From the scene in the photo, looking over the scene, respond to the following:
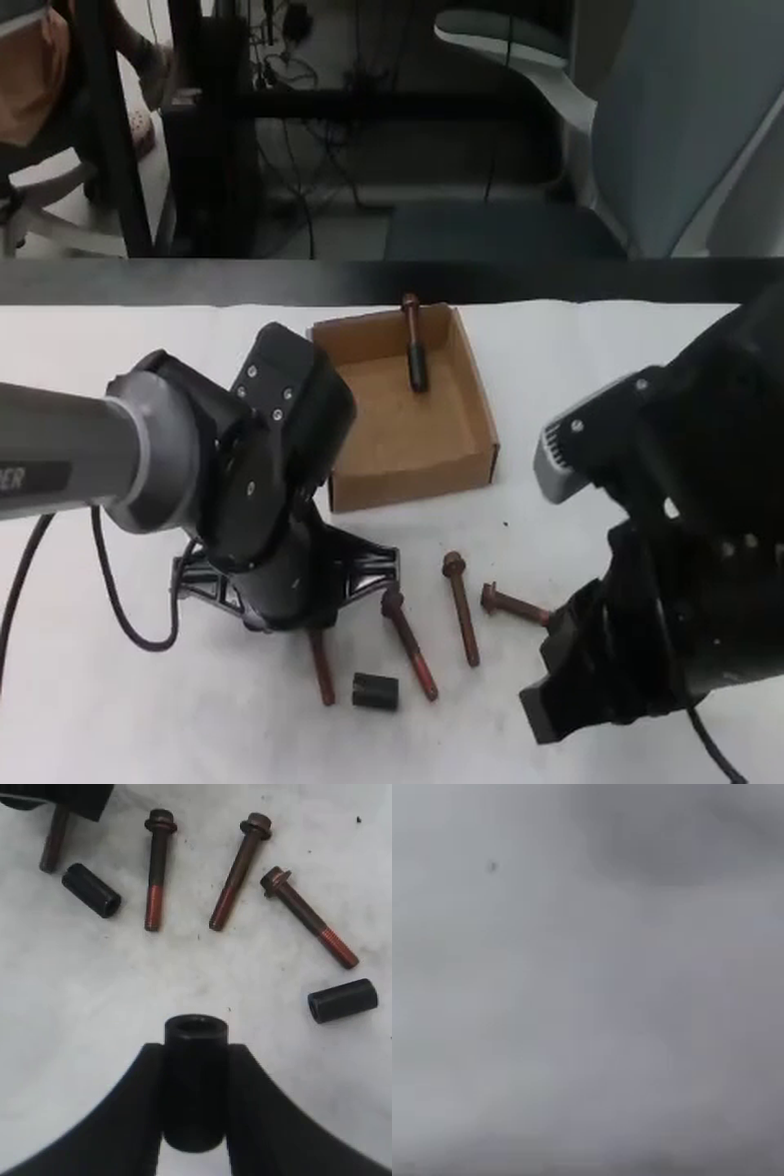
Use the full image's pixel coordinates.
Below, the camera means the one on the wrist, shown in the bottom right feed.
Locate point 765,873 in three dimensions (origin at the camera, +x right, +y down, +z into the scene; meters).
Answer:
(0.024, -0.015, 0.136)

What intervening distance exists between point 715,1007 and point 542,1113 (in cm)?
2.8

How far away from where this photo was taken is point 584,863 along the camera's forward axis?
12.9cm

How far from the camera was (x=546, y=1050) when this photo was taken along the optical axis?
0.127 meters

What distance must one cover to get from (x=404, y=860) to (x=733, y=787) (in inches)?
1.83

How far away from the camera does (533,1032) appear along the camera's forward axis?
0.127m

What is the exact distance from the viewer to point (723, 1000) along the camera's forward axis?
0.439 ft

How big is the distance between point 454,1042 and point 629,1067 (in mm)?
24

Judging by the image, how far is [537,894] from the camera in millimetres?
127

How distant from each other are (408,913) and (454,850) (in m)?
0.010

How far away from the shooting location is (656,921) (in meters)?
0.131

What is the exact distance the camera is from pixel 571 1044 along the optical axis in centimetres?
12.8

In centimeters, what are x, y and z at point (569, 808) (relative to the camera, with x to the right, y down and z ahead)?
(-0.3, -2.3, 12.9)

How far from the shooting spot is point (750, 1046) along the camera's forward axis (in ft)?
0.442

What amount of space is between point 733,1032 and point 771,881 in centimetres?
2.2

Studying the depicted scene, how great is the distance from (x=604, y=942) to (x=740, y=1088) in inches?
1.10

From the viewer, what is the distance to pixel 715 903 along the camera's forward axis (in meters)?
0.134

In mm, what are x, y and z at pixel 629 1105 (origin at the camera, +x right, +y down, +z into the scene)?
(6, 17, 130)
